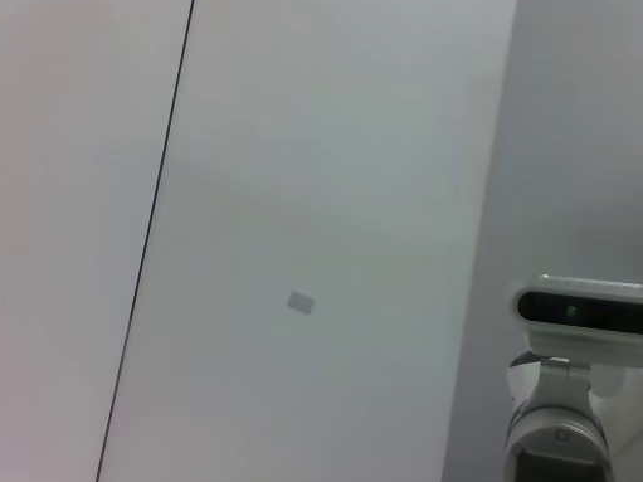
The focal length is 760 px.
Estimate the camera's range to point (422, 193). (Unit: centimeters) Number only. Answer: 78.8
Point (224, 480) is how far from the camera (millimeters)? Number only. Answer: 769
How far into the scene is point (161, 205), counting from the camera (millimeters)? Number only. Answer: 778
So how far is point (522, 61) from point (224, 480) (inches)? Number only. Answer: 27.0
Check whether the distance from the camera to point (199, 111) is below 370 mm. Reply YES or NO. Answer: NO.
